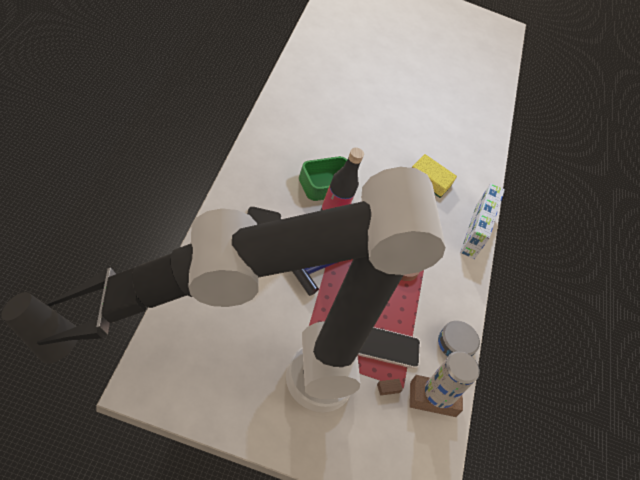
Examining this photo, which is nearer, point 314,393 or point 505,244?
point 314,393

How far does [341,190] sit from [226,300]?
0.531 metres

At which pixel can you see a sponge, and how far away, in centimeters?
(436, 174), 176.0 centimeters

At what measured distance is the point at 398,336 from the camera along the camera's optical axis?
1.480m

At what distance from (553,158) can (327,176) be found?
5.463 feet

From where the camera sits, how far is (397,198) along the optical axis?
0.936 m

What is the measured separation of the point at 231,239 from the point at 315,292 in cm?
50.2

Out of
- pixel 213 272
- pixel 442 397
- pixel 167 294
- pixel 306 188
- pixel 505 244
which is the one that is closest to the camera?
pixel 213 272

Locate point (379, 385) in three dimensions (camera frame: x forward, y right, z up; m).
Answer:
(1.397, 0.119, -0.292)

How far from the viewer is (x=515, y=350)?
7.797 feet

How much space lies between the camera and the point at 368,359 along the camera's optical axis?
1439 mm

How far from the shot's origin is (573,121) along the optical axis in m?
3.225

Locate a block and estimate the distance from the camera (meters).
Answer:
[389,387], 1.395 meters

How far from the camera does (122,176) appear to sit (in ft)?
7.934

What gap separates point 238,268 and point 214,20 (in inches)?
90.51

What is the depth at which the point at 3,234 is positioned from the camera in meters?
2.174

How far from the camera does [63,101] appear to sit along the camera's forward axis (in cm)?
255.8

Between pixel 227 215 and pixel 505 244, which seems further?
pixel 505 244

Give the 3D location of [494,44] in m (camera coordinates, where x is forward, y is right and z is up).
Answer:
(2.235, 0.561, 0.628)
